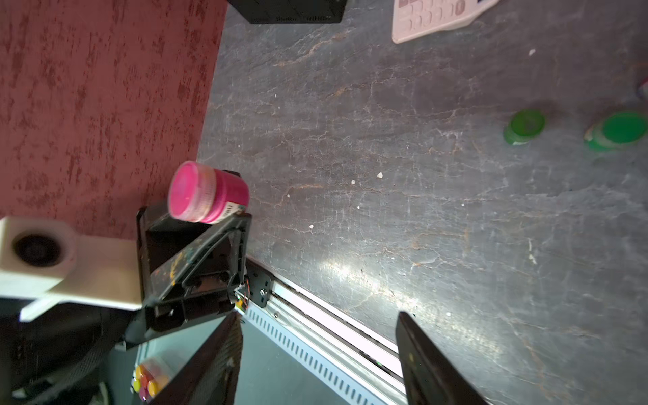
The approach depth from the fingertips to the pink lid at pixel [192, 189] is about 5.1 cm.
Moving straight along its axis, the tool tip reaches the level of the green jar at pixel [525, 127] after 21.2 cm.
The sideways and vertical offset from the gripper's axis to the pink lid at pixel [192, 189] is 7.1 cm to the left and 3.6 cm up.
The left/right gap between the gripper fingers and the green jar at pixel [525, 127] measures 23.8 cm to the right.
